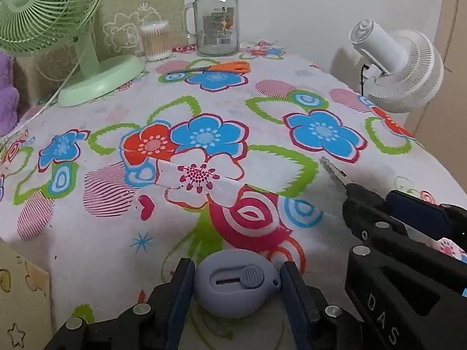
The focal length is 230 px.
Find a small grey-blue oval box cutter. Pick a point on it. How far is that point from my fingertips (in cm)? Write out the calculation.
Where the fingertips would meet: at (234, 266), depth ≈ 13.1 cm
Small grey-blue oval box cutter: at (236, 280), depth ≈ 11.3 cm
Forward = object depth − fingertip depth = 11.3 − 13.1 = -1.8 cm
Right of the fingertips ≈ 0.1 cm
Down from the fingertips ≈ 0.3 cm
Distance = √(forward² + right² + down²) = √((-1.8)² + 0.1² + 0.3²) = 1.8 cm
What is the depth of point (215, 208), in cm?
15.5
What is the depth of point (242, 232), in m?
0.144
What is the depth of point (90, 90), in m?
0.278
